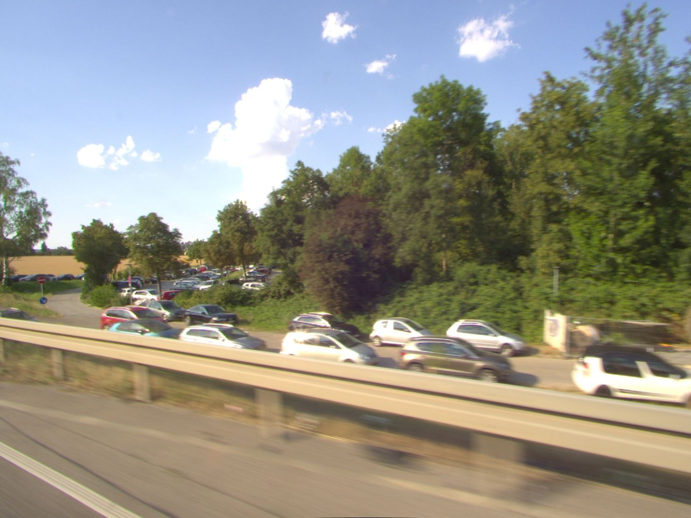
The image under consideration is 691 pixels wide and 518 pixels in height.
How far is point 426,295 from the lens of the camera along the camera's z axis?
2748 cm

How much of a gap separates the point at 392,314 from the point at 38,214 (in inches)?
1771

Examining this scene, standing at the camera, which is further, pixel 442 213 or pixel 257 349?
pixel 442 213

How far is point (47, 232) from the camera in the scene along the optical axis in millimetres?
51604

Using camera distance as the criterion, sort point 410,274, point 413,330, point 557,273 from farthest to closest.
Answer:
point 410,274 > point 557,273 > point 413,330

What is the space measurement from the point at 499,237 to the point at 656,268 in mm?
11587

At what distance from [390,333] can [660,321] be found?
1630 centimetres

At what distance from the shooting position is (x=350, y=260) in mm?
27893

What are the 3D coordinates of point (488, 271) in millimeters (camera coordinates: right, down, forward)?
(9947, 821, 28969)

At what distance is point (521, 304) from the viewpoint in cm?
2538

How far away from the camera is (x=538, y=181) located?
3125cm

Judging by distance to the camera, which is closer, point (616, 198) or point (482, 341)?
point (482, 341)

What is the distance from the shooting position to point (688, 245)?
2618 centimetres

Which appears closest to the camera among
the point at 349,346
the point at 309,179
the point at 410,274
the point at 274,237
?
the point at 349,346

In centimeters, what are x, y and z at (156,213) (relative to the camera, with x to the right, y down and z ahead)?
(-1775, -412, 4087)

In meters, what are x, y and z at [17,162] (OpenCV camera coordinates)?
(-37.47, -10.67, 50.48)

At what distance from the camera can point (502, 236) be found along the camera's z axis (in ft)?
110

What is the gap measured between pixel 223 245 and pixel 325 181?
17.0 m

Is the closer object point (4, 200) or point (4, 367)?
point (4, 367)

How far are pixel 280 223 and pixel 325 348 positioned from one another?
2143 centimetres

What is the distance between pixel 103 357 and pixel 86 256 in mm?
55657

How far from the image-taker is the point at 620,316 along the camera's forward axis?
23068 millimetres

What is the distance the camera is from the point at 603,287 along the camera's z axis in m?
25.6
